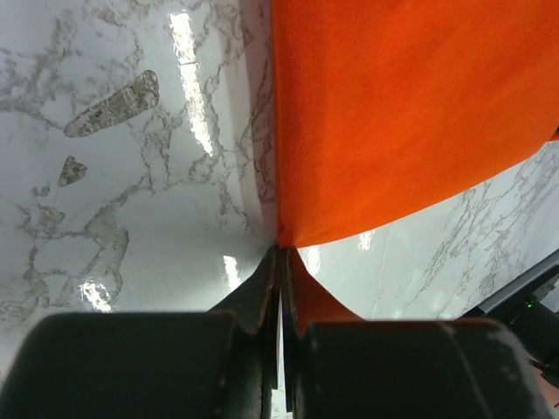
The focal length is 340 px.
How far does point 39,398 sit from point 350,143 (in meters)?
0.111

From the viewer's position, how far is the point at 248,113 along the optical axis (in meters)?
0.109

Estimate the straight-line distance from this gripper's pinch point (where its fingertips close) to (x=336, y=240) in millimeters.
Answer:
32

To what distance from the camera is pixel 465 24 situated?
0.120m

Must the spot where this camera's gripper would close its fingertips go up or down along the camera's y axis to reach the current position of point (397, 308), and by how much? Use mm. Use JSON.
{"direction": "down", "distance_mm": 57}

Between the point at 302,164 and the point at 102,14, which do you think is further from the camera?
the point at 302,164

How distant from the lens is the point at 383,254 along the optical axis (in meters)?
0.204

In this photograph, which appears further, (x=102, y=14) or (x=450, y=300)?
(x=450, y=300)

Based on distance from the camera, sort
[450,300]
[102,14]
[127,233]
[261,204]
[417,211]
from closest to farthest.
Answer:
[102,14]
[127,233]
[261,204]
[417,211]
[450,300]

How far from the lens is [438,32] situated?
115 mm

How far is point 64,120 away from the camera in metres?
0.084

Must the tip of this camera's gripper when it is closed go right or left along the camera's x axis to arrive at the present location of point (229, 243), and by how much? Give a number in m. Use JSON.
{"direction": "left", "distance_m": 0.020}

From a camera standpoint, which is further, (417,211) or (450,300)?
(450,300)

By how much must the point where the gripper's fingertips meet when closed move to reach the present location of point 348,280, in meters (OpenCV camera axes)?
(0.039, 0.022, 0.050)

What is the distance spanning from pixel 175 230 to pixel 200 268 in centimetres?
2.3

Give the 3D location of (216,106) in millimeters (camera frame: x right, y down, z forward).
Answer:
(-20, -31, 102)

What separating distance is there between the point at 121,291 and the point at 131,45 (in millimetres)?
81

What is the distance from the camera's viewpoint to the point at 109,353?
0.104 ft

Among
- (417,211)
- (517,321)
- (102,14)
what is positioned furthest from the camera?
(517,321)

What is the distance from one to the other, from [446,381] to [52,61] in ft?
0.312

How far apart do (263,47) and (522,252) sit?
38.3 centimetres

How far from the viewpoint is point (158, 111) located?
94mm

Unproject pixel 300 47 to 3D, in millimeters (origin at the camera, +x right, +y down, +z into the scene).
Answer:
(5, -46, 97)

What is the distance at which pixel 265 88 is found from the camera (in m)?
0.107

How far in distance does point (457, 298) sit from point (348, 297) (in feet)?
0.586

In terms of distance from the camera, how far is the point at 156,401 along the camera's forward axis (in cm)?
2.9

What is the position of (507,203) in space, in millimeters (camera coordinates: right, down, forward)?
(173, -5, 264)
